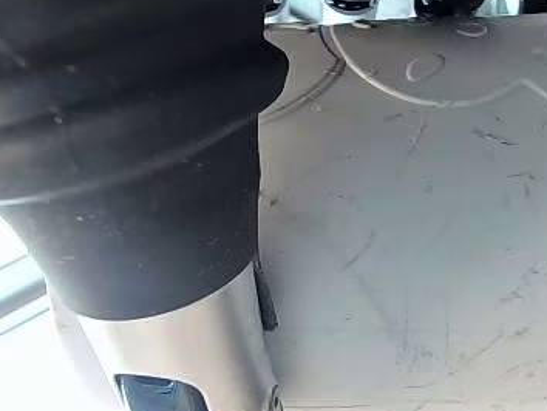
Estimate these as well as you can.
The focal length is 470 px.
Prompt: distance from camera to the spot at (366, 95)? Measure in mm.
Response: about 83 millimetres

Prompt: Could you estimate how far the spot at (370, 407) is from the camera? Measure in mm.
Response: about 80 millimetres

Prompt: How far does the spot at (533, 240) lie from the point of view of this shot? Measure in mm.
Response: about 77 millimetres

